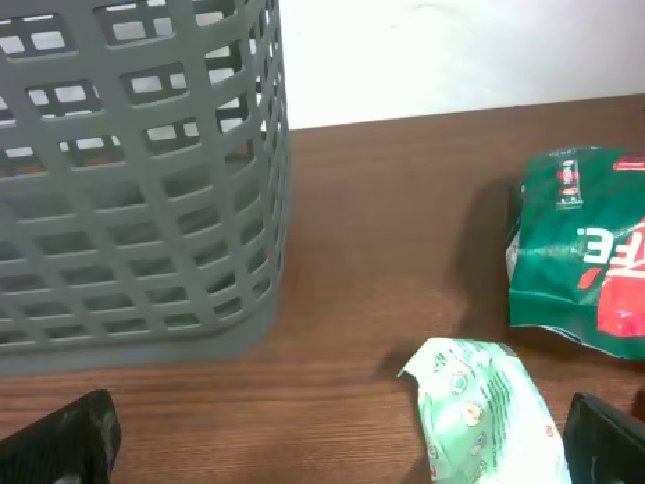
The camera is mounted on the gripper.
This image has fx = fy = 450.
In the wrist camera view, aligning the jaws with the pale green plastic packet takes a move of 68 millimeters right and 93 millimeters down.
Depth-wise, along the approach, the pale green plastic packet lies in front of the fingers by 72 millimeters.
